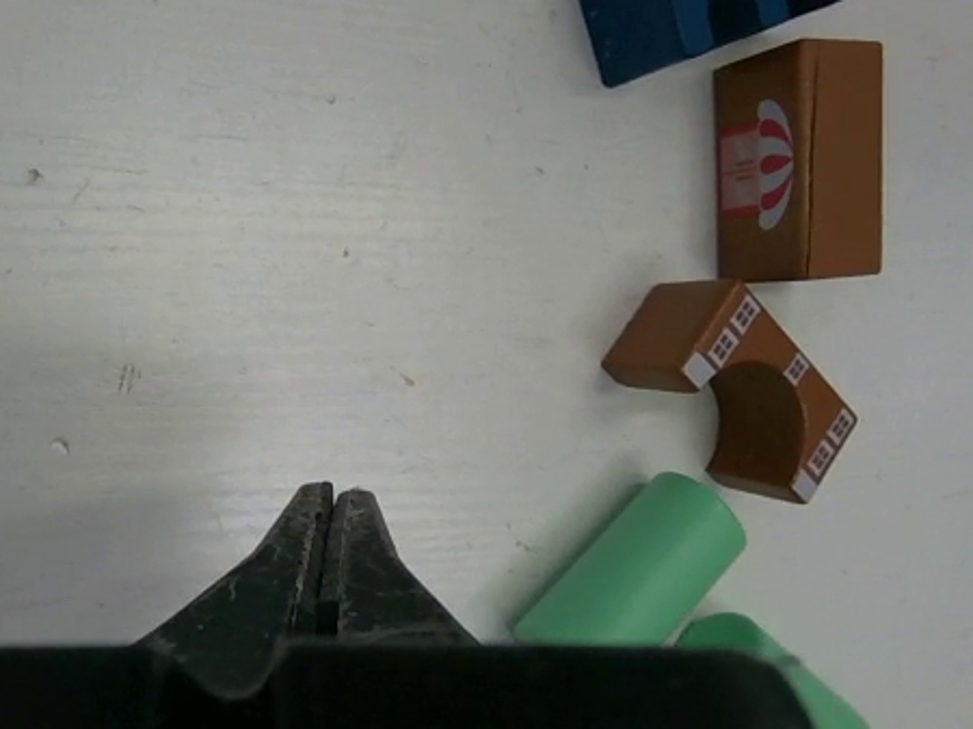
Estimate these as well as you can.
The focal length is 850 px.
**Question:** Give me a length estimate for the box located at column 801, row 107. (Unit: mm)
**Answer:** about 58 mm

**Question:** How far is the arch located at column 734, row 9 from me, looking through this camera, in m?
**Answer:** about 0.205 m

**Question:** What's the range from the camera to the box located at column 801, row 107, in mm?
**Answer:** about 210 mm

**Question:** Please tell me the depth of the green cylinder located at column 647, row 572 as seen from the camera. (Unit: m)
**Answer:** about 0.213 m

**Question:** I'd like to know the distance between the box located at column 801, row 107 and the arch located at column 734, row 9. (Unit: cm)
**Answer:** about 2.9 cm

